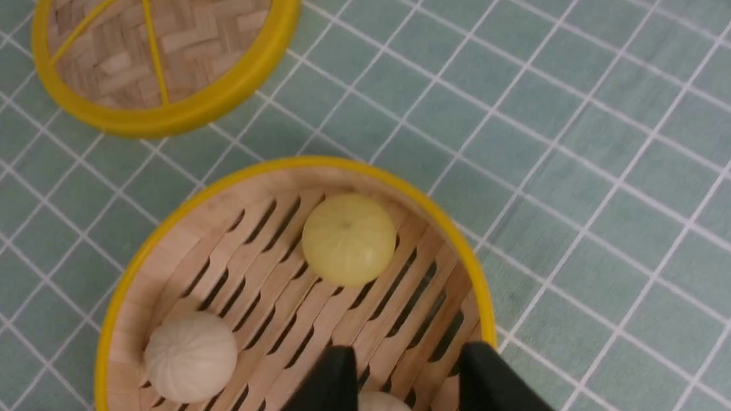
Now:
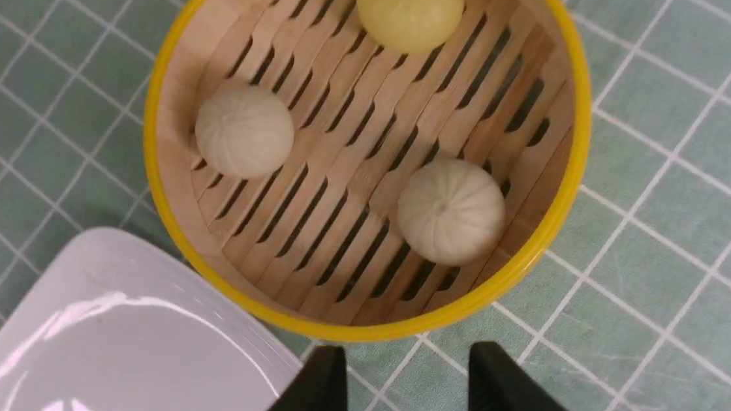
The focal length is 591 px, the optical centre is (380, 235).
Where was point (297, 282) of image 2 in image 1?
out of view
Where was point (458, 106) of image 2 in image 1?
[388, 335]
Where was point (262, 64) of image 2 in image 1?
[215, 286]
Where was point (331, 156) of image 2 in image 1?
[271, 378]
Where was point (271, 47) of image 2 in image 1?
[226, 270]
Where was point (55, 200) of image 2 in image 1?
[9, 406]
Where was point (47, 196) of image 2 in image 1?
[2, 401]
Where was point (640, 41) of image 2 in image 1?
[551, 276]
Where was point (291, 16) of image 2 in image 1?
[246, 242]
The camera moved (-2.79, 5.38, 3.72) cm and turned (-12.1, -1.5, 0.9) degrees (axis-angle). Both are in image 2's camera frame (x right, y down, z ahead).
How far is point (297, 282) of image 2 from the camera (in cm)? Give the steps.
Match in image 1: out of view, so can't triangulate
Depth ~ 32.4 cm
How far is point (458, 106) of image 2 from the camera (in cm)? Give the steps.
Match in image 1: (388, 335)
Lens distortion: small
With the camera's turn undone = (388, 335) rotated by (12.1, 1.5, -0.9) degrees = (404, 209)
Disparity in y = 209 - 106 = 103 px
Pixels from centre = 209 - 235 = -26 px
Depth = (focal length * move down - pixels from centre * move ahead) / disparity = (591 * 5.38 - (-26) * 3.72) / 103 = (3179.58 - (-96.72)) / 103 = 3276.3 / 103 = 31.8 cm
